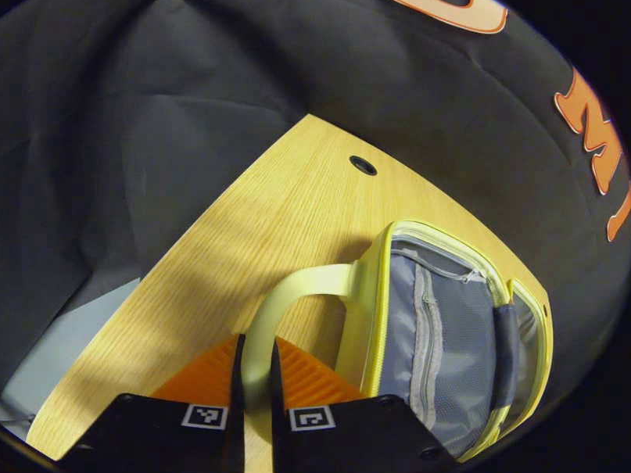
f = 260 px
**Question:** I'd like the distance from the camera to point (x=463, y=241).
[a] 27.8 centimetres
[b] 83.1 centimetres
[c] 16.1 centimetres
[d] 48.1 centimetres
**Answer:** [a]

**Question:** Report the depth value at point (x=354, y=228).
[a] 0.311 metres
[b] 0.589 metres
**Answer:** [a]

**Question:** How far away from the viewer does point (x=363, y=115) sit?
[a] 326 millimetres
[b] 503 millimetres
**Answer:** [b]

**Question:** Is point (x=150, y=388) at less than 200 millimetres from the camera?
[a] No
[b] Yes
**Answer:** [b]

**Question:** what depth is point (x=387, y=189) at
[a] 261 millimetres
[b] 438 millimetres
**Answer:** [b]

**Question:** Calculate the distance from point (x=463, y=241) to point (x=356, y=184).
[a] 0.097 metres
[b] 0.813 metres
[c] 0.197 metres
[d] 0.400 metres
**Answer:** [c]

